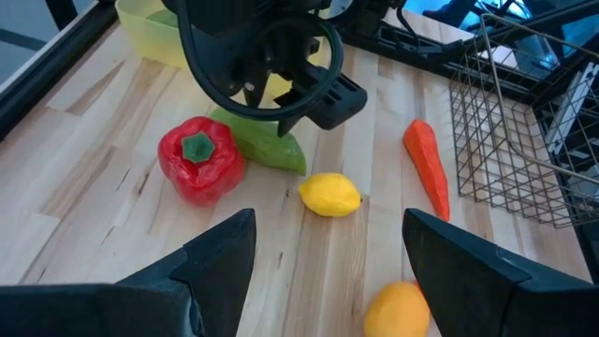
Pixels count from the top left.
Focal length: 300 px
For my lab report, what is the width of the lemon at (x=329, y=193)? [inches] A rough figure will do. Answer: 2 inches.
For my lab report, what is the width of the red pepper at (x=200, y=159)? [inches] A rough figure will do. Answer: 3 inches.
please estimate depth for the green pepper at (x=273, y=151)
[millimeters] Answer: 353 millimeters.
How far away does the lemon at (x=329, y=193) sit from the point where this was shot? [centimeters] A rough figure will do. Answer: 32 centimeters.
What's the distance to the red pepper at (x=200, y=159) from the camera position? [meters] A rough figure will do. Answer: 0.27 meters.
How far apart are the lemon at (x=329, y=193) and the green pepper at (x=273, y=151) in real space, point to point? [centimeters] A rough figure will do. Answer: 8 centimeters.
